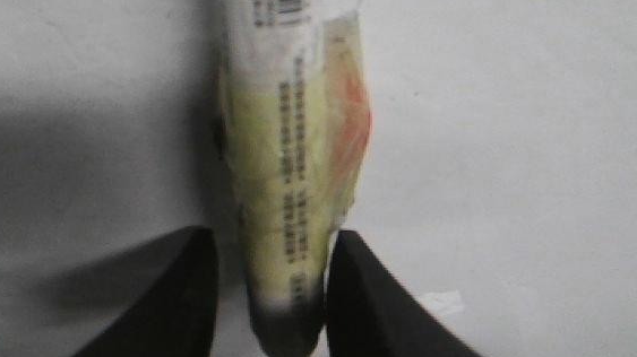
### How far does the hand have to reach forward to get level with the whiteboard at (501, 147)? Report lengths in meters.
0.018 meters.

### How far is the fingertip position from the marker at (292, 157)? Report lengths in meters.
0.039 meters.

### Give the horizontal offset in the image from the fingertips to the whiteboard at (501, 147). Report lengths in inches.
2.0 inches right.

